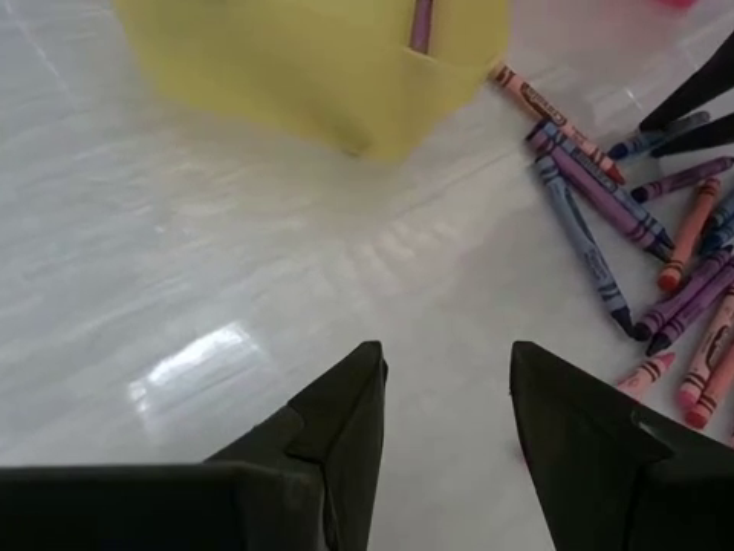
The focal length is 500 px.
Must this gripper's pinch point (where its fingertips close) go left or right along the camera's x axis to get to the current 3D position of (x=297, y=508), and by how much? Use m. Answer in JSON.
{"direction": "left", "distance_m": 0.025}

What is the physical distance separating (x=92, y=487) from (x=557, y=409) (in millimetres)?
66

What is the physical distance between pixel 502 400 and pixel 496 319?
3.3cm

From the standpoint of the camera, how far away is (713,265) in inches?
9.50

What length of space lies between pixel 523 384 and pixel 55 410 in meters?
0.136

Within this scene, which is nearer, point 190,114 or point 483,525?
point 483,525

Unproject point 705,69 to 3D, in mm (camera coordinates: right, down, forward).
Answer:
(167, -102, 232)

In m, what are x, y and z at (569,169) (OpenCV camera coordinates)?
(0.099, -0.052, 0.235)

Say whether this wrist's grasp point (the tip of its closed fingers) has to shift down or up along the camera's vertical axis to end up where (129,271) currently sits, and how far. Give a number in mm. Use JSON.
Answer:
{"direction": "up", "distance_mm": 21}

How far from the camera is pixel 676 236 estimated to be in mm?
248

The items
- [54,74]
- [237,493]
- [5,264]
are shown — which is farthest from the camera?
[54,74]

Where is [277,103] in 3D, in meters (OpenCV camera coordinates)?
(-0.035, -0.067, 0.197)

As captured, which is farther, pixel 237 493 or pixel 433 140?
pixel 433 140

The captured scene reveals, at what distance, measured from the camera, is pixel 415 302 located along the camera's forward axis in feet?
0.646

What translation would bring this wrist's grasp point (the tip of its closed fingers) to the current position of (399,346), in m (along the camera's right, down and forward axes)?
(-0.005, 0.007, 0.080)

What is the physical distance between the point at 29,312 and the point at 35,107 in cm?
7.4

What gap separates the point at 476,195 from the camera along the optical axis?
22.4 cm

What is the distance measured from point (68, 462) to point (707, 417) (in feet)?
0.808

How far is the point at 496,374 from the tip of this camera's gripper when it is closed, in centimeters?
9.7

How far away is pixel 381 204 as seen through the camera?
0.681 ft

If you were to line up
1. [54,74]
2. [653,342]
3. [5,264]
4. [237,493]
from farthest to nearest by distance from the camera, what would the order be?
[653,342]
[54,74]
[5,264]
[237,493]

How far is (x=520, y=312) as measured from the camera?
8.24 inches

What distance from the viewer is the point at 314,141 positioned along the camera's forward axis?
208 mm

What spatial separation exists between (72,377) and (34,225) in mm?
52

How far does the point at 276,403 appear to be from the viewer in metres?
0.169

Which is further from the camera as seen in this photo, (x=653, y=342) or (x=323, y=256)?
(x=653, y=342)

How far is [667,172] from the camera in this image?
10.50 inches
